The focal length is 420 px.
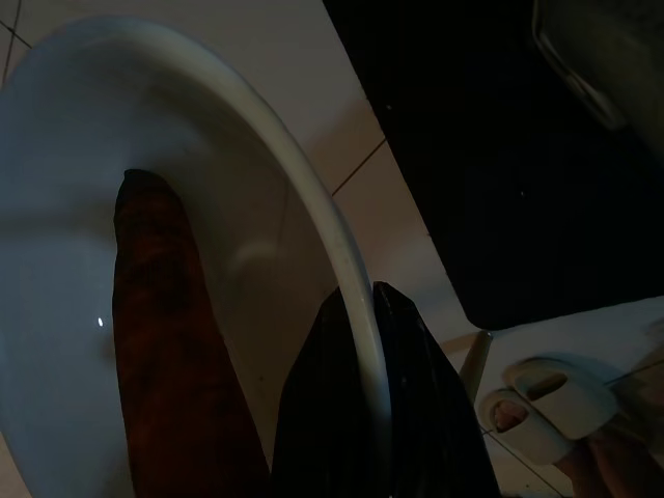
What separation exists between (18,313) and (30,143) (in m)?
0.068

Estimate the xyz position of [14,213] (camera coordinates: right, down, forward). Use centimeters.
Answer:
(-10.7, -1.2, 14.0)

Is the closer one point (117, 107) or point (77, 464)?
point (117, 107)

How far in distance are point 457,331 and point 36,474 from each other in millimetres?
609

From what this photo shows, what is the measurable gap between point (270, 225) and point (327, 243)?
5.1 cm

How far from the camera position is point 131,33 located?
80 millimetres

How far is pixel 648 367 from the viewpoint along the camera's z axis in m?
0.641

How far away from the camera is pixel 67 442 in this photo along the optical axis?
159mm

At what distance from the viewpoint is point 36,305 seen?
0.156 metres

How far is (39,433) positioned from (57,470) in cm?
1.5

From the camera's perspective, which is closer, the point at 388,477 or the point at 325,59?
the point at 388,477

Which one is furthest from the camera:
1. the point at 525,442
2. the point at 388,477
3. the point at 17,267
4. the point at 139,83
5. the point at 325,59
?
the point at 525,442

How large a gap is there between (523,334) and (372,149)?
1.214 feet

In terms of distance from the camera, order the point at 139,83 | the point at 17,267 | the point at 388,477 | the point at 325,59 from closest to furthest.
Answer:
the point at 388,477
the point at 139,83
the point at 17,267
the point at 325,59

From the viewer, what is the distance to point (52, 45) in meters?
0.092

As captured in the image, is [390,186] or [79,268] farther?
[390,186]

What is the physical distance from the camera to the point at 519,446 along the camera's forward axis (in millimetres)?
728

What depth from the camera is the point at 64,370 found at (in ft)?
0.532

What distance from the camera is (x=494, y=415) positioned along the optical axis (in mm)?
738

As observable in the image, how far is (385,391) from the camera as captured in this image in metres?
0.069

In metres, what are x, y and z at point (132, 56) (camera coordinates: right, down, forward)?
(-0.042, -0.040, 0.087)

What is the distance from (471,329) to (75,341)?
1.975 feet

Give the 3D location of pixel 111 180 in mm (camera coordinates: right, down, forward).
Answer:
(-74, -23, 138)
